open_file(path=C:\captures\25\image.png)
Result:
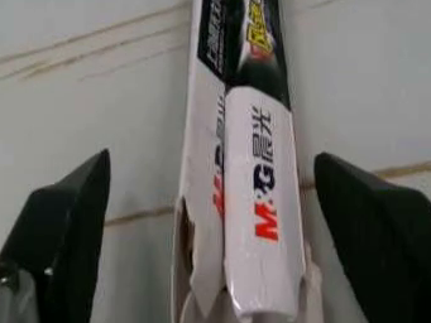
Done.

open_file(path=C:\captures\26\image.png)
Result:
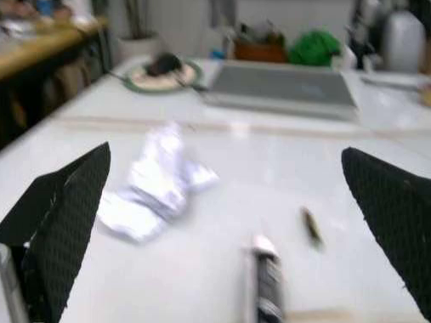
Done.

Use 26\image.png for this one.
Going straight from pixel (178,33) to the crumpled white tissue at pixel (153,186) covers 242 cm.
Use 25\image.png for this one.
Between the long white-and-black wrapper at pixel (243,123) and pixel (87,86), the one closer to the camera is the long white-and-black wrapper at pixel (243,123).
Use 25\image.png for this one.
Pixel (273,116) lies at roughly 12 cm from the camera.
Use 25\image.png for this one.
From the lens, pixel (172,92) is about 16 cm away.
